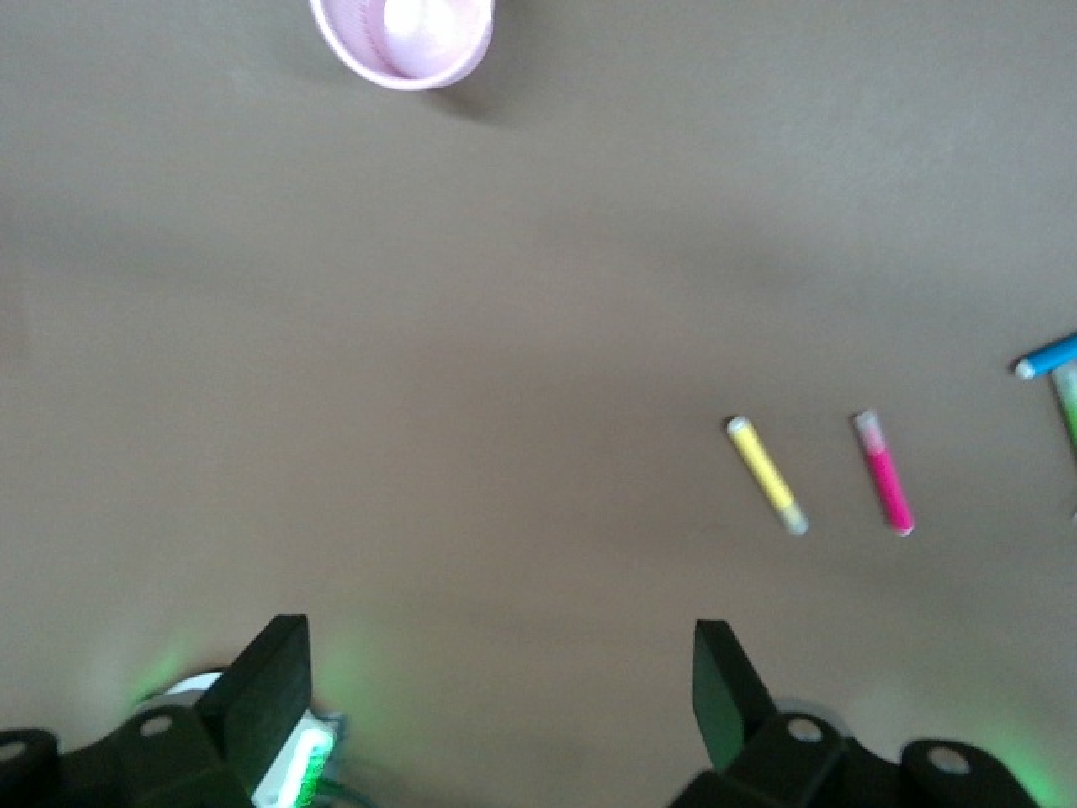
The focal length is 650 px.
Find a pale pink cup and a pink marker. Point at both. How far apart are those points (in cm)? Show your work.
Pale pink cup: at (401, 42), depth ≈ 40.2 cm
Pink marker: at (880, 462), depth ≈ 54.9 cm
Difference across the image ≈ 46.2 cm
Depth difference = 54.9 − 40.2 = 14.7 cm
Straight-line distance = √(difference across the image² + depth difference²) = √(46.2² + 14.7²) = 48.5 cm
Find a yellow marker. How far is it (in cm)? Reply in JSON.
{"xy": [742, 433], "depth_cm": 52.9}
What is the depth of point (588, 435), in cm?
53.5
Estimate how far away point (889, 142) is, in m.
0.447
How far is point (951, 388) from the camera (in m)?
0.532
